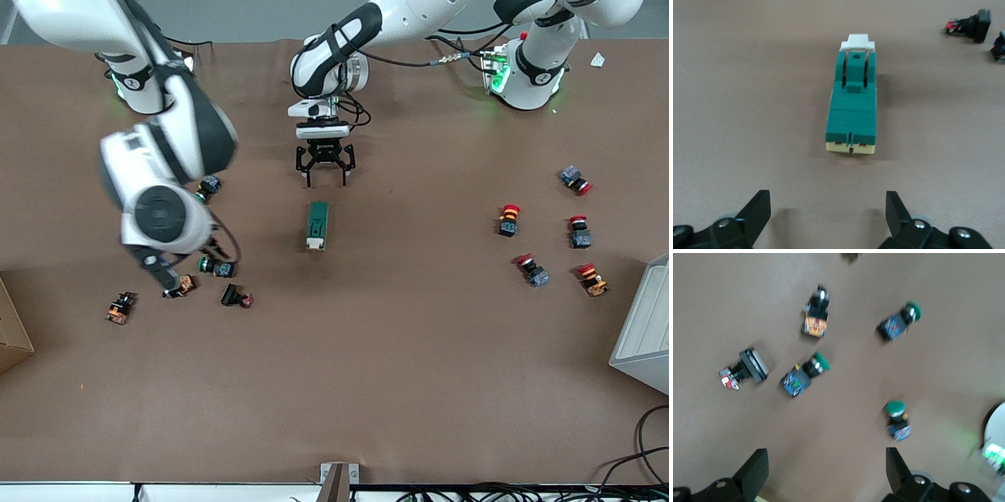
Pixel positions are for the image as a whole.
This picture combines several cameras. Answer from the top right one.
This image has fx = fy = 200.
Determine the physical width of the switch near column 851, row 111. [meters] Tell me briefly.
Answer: The real width of the switch near column 851, row 111 is roughly 0.044 m.
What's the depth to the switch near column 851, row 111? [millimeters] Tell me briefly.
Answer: The switch near column 851, row 111 has a depth from the camera of 182 mm.
